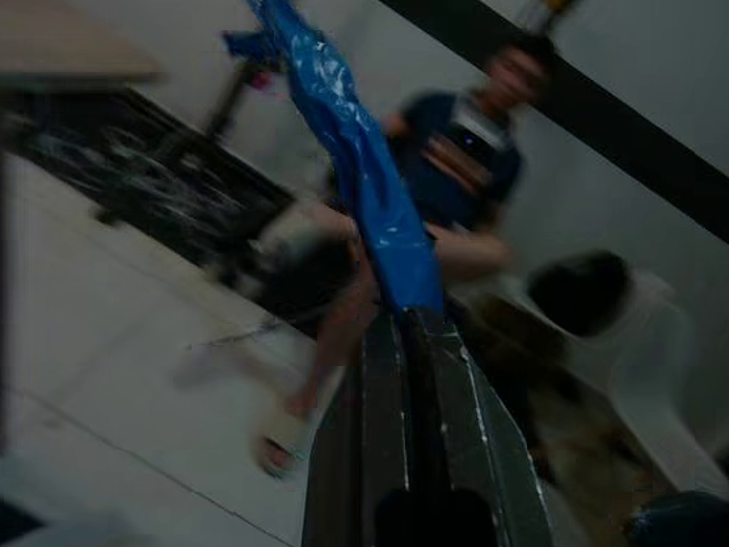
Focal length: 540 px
Point x=310, y=492 and point x=675, y=501: which of them is farther from the lens?
1) point x=310, y=492
2) point x=675, y=501
Answer: 2
Looking at this photo, what's the depth of point x=492, y=470?
1) 0.035 m
2) 0.069 m
3) 0.018 m
4) 0.009 m
Answer: 2
What is the distance between the camera and point x=394, y=194?
1) 0.123 m
2) 0.199 m
Answer: 1
Please tell me the depth of point x=388, y=423 as seen from the camera.
1) 0.075 m
2) 0.052 m
Answer: 1
